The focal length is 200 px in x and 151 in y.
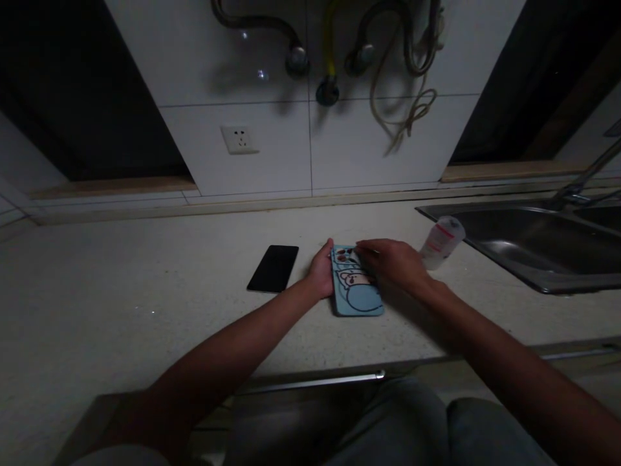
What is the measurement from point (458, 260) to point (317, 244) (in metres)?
0.31

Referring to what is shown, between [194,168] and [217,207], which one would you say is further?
[217,207]

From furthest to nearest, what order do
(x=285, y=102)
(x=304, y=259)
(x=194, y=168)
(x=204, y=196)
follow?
1. (x=204, y=196)
2. (x=194, y=168)
3. (x=285, y=102)
4. (x=304, y=259)

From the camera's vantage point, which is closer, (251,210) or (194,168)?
(194,168)

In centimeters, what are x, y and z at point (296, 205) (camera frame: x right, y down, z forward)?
(-5.0, -12.7, 70.3)

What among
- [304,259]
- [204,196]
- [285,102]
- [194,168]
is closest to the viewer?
[304,259]

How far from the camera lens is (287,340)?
29.2 centimetres

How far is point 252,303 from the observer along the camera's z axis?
0.35 m

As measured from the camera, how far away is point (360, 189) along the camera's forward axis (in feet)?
2.32

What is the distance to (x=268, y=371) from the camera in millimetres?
254

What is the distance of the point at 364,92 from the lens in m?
0.50

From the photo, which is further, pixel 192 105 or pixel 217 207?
pixel 217 207

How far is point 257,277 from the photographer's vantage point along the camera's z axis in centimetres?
40.0

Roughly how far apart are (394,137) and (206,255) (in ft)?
2.18

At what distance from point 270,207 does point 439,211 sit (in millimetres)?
567

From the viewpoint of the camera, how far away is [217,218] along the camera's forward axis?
665 mm

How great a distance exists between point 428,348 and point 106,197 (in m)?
1.01

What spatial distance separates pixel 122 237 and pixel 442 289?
0.79 meters

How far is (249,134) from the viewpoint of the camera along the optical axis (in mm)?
537

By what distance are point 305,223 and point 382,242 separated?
0.30m

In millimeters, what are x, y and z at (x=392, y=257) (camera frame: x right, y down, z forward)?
(123, 50, 306)

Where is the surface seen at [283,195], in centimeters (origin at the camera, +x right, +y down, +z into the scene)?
(-9.3, -17.0, 68.0)

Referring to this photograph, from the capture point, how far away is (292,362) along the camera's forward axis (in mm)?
264
